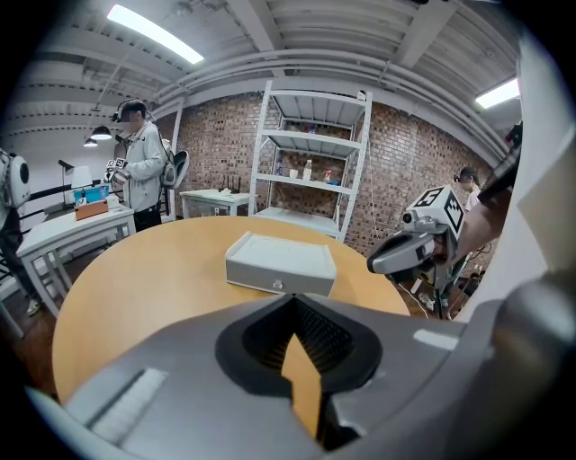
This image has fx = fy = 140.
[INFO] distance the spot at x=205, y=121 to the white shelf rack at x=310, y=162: 2.13 m
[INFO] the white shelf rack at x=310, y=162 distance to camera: 1.17 m
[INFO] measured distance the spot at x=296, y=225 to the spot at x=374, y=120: 1.84 m
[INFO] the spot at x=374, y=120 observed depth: 1.32 m
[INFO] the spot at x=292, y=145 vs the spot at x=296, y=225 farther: The spot at x=292, y=145
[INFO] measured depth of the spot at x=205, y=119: 1.73 m
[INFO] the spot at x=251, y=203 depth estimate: 1.29 m
